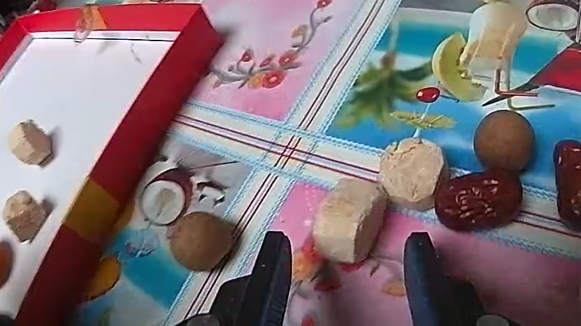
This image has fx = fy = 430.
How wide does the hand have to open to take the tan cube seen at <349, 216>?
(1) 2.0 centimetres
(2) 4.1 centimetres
1

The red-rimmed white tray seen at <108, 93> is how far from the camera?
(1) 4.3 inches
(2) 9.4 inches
2

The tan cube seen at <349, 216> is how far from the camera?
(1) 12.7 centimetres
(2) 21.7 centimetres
1

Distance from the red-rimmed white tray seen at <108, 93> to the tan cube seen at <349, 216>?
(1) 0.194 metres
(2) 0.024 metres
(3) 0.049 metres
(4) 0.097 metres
1

